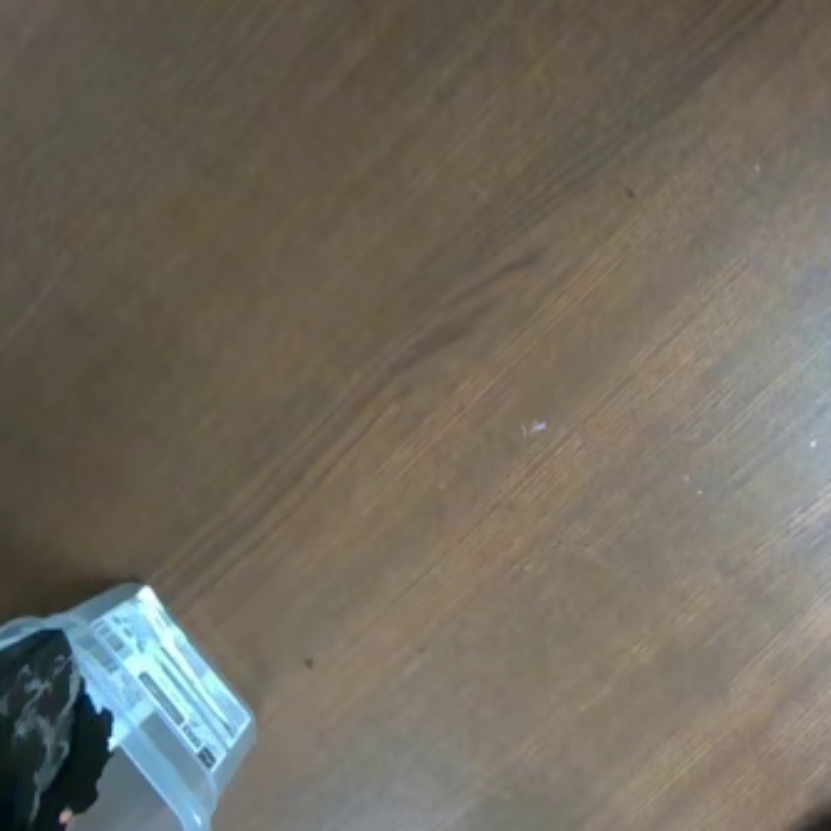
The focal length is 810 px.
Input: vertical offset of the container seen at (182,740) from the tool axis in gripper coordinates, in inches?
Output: 9.0 inches down
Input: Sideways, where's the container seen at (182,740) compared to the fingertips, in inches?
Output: 5.1 inches to the left
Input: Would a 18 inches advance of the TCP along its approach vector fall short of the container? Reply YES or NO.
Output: NO
